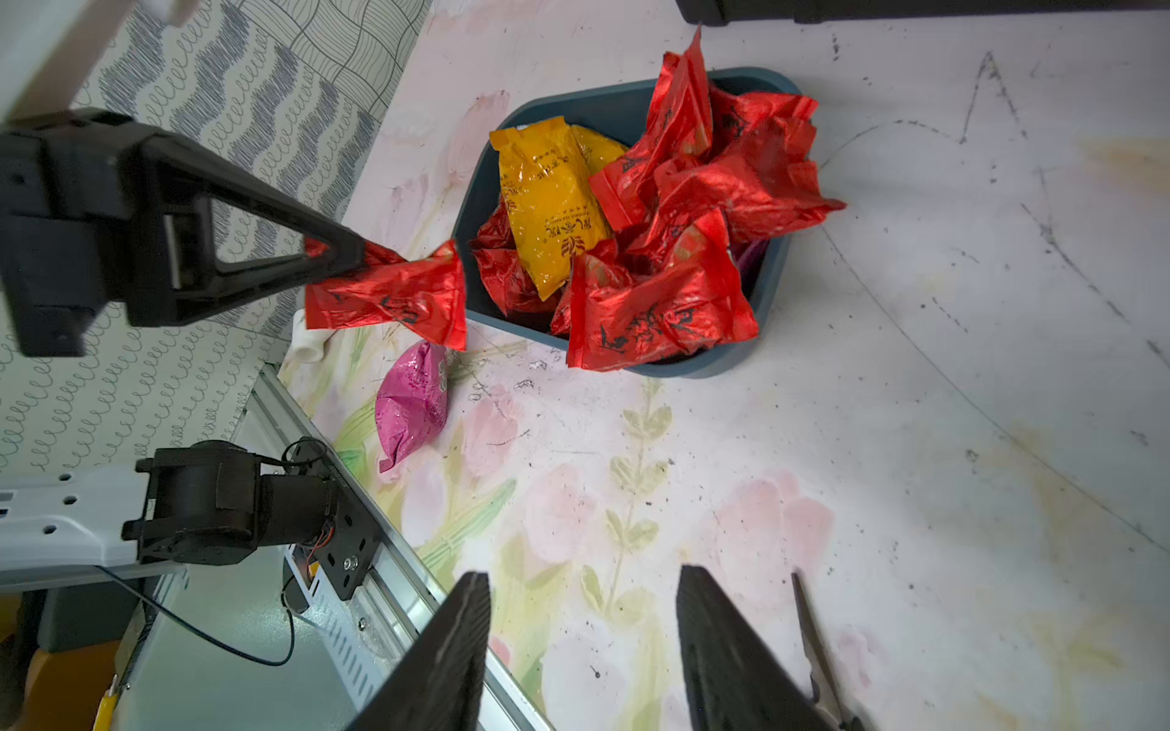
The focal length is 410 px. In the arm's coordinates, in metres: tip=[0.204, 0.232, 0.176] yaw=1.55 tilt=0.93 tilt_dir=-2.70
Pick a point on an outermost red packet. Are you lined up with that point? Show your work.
Outermost red packet: at (412, 293)
Where the gripper would land if it went straight down: (734, 546)
Gap right in the image: about -0.114 m
Gap up in the image: about 0.114 m
Image right, in the arm's axes = (cos(yaw), sin(yaw)) = (cos(1.55), sin(1.55)) = (0.021, 1.000)
Image up, in the arm's axes = (-sin(yaw), cos(yaw)) = (-1.000, 0.021)
Move = gap right * image right + gap up * image up = -0.114 * (0.021, 1.000) + 0.114 * (-1.000, 0.021) = (-0.116, -0.112) m
New position = tip + move = (0.204, 0.232) + (-0.116, -0.112) = (0.088, 0.120) m
Length of the move = sqrt((-0.116)^2 + (-0.112)^2) = 0.161 m
Lined up (within 0.02 m)? 0.161 >= 0.02, so no
